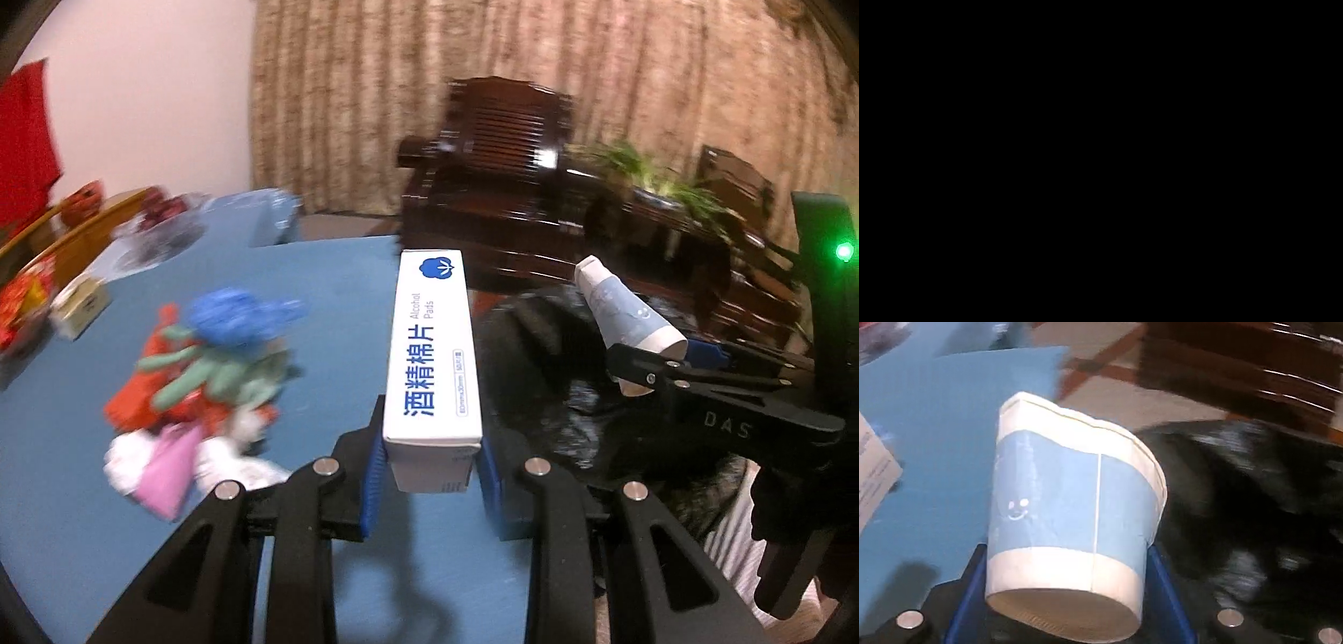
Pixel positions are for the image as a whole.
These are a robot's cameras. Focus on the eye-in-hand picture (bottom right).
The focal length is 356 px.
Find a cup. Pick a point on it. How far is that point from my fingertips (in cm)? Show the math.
Where the fingertips would meet: pixel (1071, 557), depth: about 12.9 cm
Cup: pixel (1074, 521), depth: about 10.4 cm
Forward = object depth - fingertip depth = 10.4 - 12.9 = -2.5 cm
Right of the fingertips: about 0.1 cm
Down from the fingertips: about -1.8 cm
Distance = sqrt(forward^2 + right^2 + down^2) = sqrt((-2.5)^2 + 0.1^2 + (-1.8)^2) = 3.1 cm
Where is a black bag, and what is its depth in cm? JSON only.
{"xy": [1287, 528], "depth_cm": 28.6}
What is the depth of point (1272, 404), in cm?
112.5
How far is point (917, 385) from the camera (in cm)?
53.6
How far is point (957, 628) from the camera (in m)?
0.079
